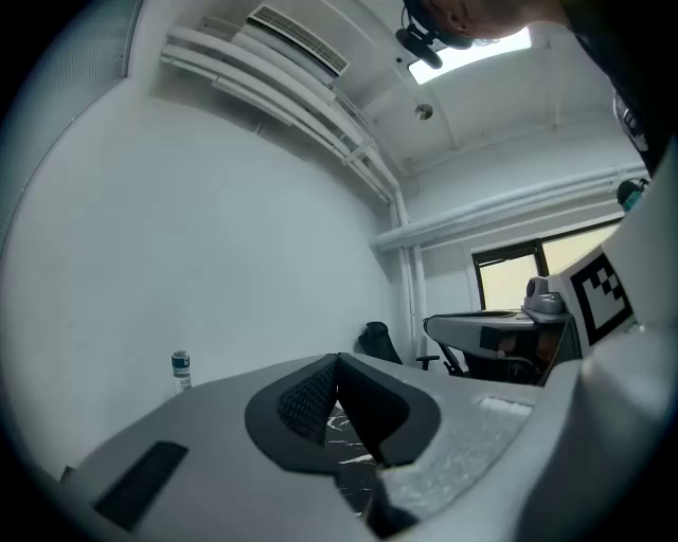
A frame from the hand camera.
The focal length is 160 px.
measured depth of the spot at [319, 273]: 135.4 cm
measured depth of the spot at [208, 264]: 76.7 cm
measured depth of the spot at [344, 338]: 140.0 cm
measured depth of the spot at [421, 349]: 163.1 cm
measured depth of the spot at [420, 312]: 171.1 cm
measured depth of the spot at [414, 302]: 180.8 cm
